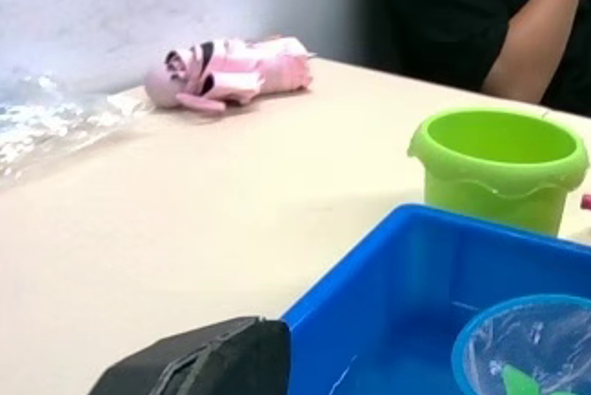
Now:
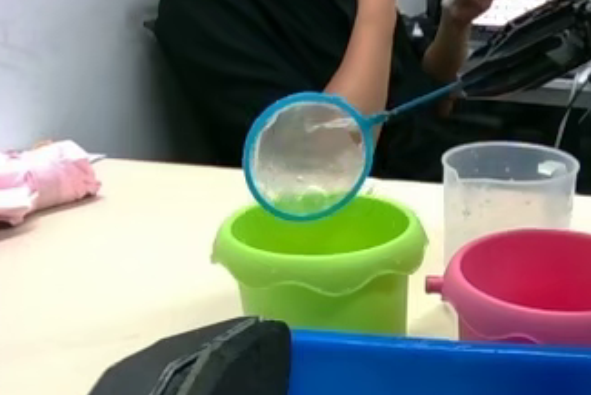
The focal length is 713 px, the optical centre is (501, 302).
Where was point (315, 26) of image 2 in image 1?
out of view
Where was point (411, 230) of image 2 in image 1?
[577, 153]
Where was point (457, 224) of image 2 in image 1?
out of view
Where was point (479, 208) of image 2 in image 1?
out of view
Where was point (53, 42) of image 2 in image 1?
out of view
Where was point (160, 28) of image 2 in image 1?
out of view
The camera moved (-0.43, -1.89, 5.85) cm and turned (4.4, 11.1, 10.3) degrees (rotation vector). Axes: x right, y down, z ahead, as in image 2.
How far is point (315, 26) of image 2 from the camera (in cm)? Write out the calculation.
Same point in image 1: out of view, so can't triangulate
Depth by eye ≈ 97.7 cm
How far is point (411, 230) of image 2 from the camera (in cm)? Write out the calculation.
Same point in image 1: (577, 153)
Lens distortion: small
With the camera's turn undone = (577, 153) rotated by (-4.4, -11.1, -10.3) degrees = (416, 210)
Parallax in y = 210 - 230 = -20 px
Pixels from centre = 210 - 302 = -92 px
Depth = (focal length · move down - pixels from centre · move ahead) / parallax = (713 · (-1.89) - (-92) · 5.85) / (-20) = (-1347.57 - (-538.2)) / (-20) = -809.37 / (-20) = 40.5 cm
